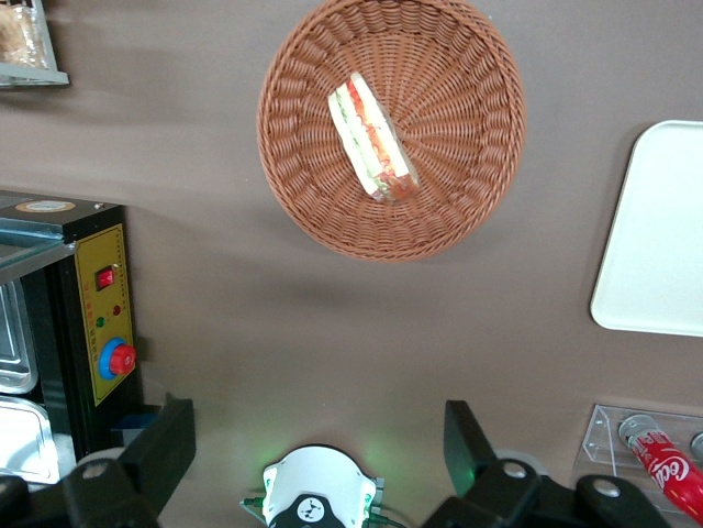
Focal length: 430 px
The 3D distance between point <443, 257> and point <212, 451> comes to 506 millimeters.
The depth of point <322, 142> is 521 millimeters.
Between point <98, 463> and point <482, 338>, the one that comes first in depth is point <98, 463>.
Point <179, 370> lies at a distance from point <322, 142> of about 419 millimeters.
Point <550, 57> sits 479 millimeters from the camera.
